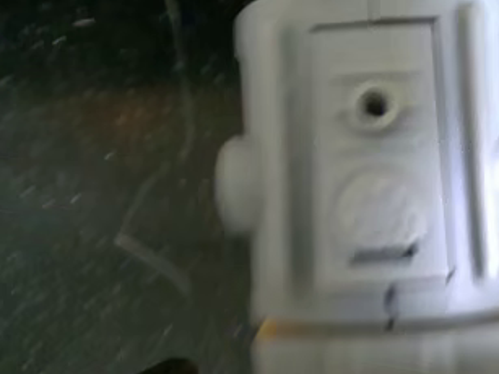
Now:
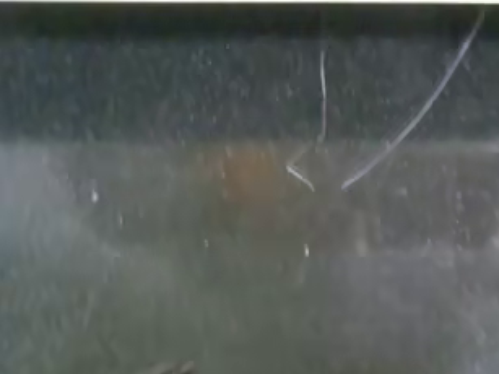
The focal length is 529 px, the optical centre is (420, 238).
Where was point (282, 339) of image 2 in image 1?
out of view
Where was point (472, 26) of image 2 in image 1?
out of view
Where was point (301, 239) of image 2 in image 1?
out of view
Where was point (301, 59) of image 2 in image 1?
out of view
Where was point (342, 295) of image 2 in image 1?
out of view
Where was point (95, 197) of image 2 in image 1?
out of view
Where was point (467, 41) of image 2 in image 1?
out of view
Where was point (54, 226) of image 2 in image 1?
out of view
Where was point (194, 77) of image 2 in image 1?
out of view
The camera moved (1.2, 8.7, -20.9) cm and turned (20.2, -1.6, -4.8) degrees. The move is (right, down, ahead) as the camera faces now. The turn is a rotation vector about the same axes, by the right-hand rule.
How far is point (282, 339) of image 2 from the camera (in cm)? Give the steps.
In image 1: out of view, so can't triangulate
Depth: about 29.9 cm
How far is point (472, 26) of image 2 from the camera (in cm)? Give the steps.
In image 1: out of view, so can't triangulate
Depth: about 38.7 cm
